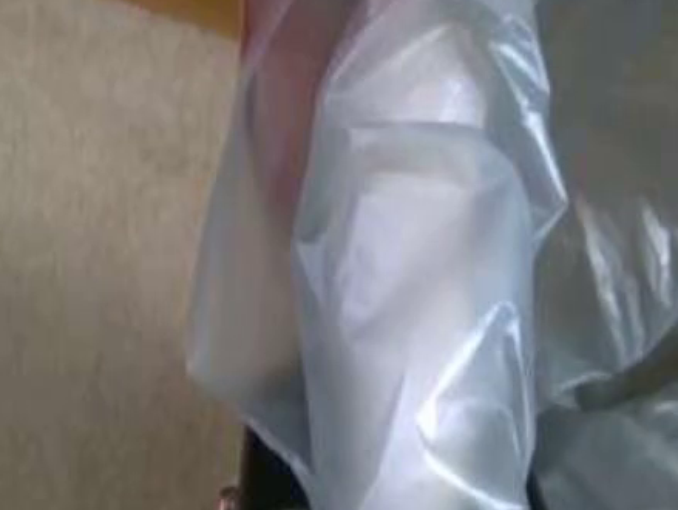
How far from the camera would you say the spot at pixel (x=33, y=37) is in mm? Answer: 420 millimetres.
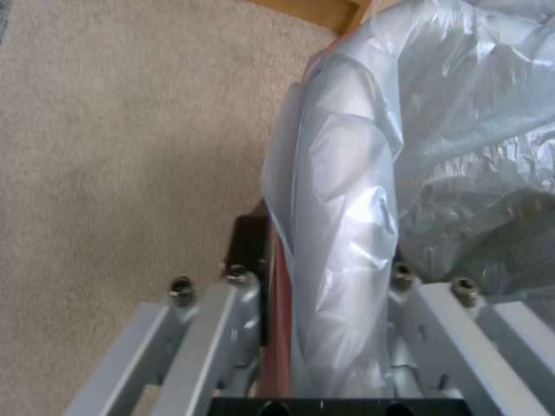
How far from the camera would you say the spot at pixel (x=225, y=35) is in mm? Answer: 379 millimetres.
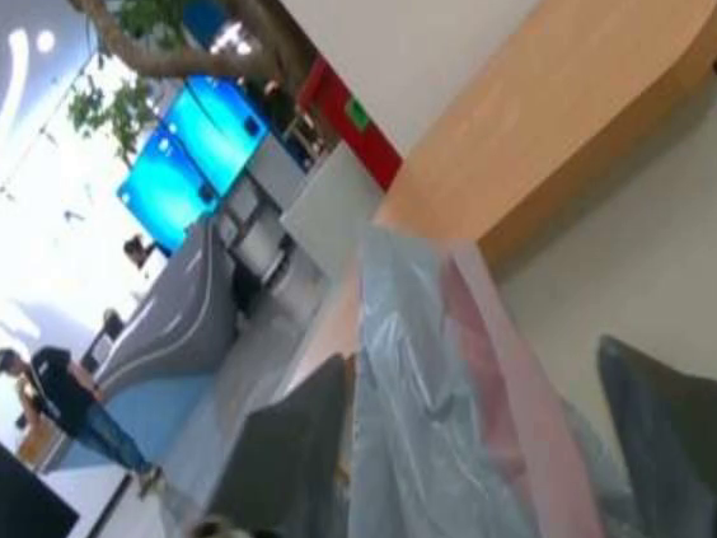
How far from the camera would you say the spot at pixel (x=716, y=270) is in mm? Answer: 306 millimetres.
